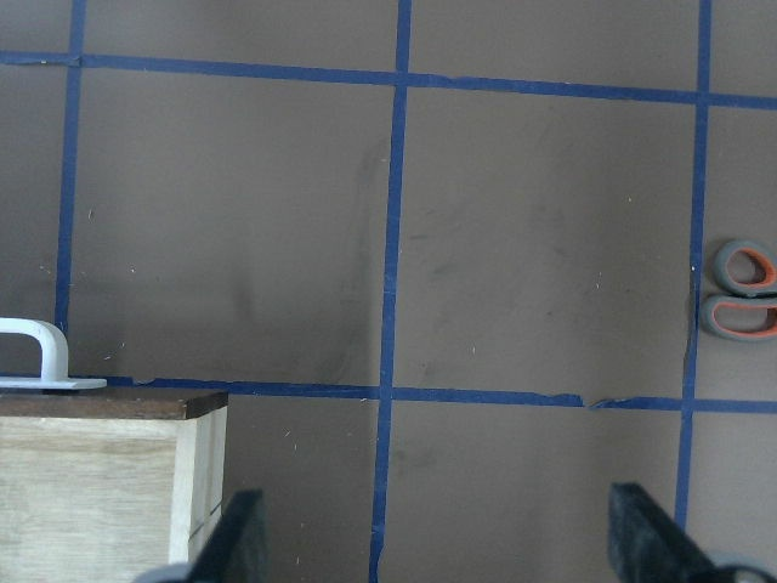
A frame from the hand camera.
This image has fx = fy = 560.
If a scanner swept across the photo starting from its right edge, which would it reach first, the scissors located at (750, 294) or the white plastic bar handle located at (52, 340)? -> the scissors
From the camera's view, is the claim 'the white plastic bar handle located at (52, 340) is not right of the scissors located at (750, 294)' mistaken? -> no
